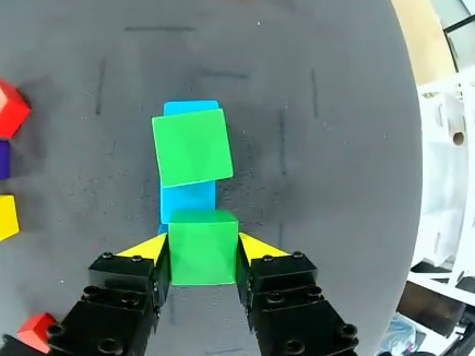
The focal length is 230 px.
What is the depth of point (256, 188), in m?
0.16
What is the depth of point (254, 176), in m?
0.16
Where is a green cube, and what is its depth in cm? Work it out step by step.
Pixel: (193, 152)
Edges: (156, 153), (227, 142)
Span in pixels = √((227 - 156)² + (153 - 142)²) = 72 px
True span ≈ 2.9 cm
Depth = focal length × true span / span in pixels = 230 × 2.9 / 72 = 9.3 cm
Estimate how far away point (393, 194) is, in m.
0.18
